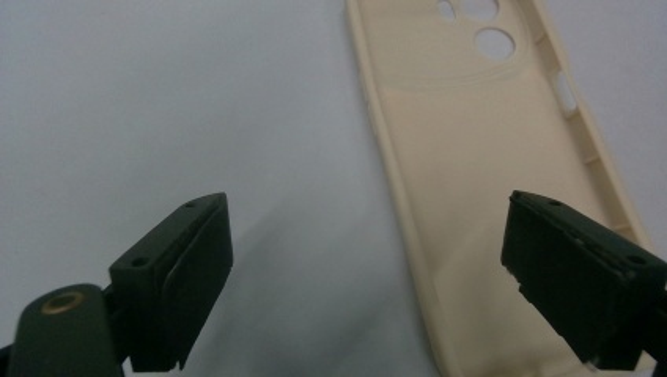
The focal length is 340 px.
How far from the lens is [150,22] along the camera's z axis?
139 millimetres

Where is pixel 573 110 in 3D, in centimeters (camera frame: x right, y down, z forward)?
(9.8, -3.1, 13.7)

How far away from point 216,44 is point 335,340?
121 mm

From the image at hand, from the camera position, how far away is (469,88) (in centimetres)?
13.8

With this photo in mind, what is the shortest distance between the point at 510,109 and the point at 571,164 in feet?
0.103

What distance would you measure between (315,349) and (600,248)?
8.2 centimetres

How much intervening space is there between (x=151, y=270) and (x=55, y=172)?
0.290 ft

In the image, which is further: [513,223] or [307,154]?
[307,154]

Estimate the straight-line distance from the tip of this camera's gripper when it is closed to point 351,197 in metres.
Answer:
0.012

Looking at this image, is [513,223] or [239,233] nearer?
[513,223]

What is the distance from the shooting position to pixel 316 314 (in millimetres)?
111

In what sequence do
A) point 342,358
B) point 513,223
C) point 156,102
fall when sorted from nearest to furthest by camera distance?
point 513,223, point 342,358, point 156,102

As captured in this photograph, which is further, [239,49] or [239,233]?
[239,49]

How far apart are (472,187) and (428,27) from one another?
7.2 cm

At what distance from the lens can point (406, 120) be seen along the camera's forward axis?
13.2 cm

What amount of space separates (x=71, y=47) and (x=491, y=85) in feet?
0.556

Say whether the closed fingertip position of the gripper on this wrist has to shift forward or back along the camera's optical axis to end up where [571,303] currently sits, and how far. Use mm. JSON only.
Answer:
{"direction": "back", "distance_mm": 44}

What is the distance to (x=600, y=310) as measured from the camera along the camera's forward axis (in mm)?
62

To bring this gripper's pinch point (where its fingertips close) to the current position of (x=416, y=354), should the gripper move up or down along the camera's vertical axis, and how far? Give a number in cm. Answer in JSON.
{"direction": "down", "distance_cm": 4.7}

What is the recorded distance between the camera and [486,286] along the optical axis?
11.6 cm

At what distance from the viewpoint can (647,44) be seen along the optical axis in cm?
14.8

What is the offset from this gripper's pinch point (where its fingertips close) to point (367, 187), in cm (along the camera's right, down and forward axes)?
(0.2, -0.7, 1.2)

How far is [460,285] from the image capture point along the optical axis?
11.6 cm

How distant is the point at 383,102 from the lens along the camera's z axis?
5.27 inches

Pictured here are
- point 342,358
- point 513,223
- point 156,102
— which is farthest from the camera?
point 156,102

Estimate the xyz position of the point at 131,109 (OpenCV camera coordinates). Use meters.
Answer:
(-0.076, -0.030, 0.128)

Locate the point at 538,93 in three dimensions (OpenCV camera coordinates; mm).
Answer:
(85, -39, 139)
